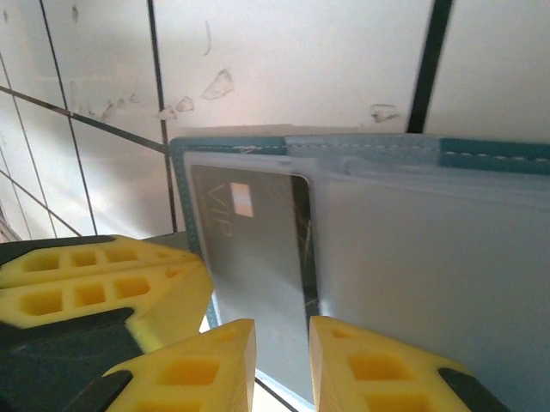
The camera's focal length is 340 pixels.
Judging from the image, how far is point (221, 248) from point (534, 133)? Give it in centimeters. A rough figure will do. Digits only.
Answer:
10
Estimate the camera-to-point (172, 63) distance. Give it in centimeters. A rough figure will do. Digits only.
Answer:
12
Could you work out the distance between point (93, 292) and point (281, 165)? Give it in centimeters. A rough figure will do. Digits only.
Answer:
7
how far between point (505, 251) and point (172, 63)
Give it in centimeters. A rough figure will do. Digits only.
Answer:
12
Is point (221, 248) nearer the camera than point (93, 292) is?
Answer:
No
